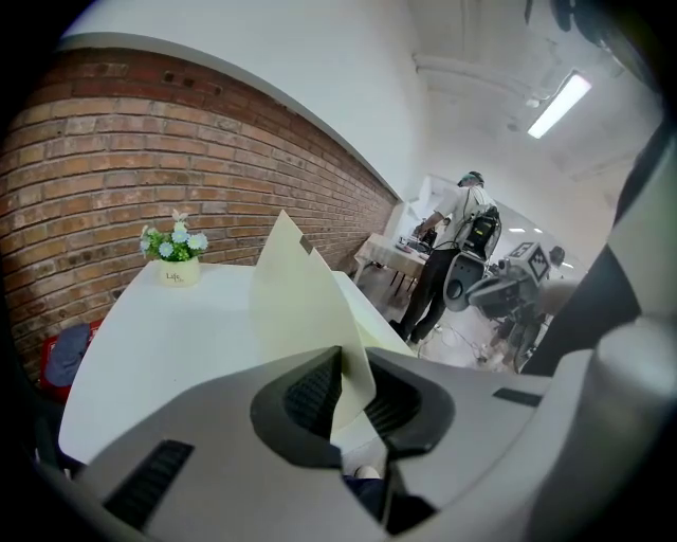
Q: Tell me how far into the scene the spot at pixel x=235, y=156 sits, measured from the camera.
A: I'd estimate 521 millimetres.
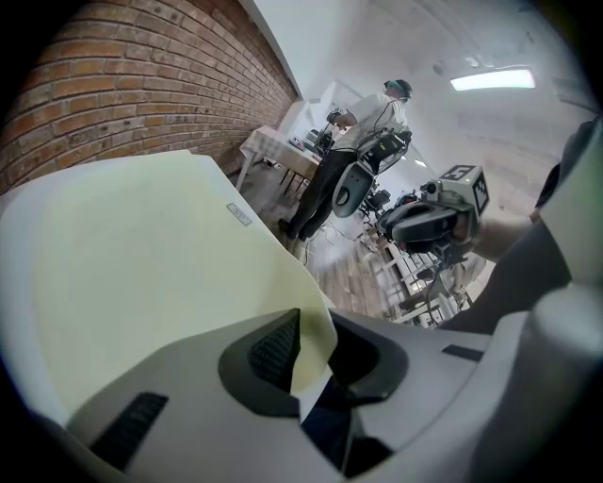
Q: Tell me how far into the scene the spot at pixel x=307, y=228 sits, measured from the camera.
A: I'd estimate 1577 millimetres.
